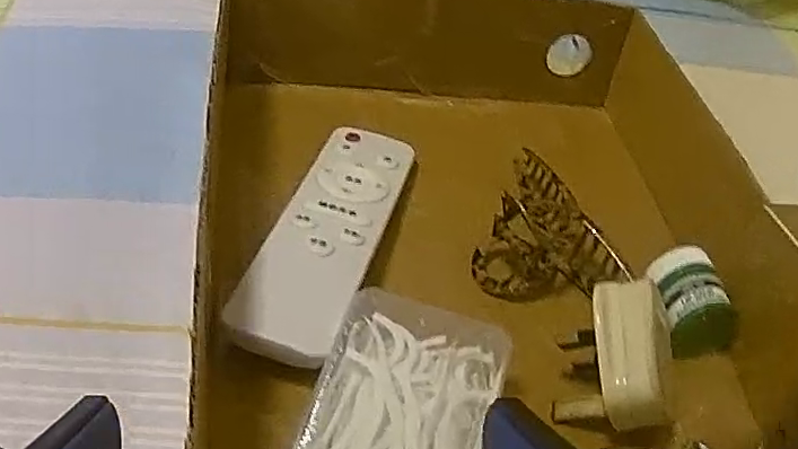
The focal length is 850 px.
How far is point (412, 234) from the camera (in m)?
0.35
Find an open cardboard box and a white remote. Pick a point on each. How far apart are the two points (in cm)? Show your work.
Open cardboard box: at (419, 33), depth: about 40.9 cm
White remote: at (327, 235), depth: about 31.6 cm
Difference across the image: about 10.8 cm
Depth difference = 40.9 - 31.6 = 9.3 cm
Distance = sqrt(difference across the image^2 + depth difference^2) = sqrt(10.8^2 + 9.3^2) = 14.3 cm
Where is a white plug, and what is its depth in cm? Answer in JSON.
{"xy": [632, 354], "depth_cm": 25.3}
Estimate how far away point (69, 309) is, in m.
0.30
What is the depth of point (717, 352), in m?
0.30
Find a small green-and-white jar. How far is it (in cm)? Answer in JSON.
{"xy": [693, 299], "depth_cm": 29.2}
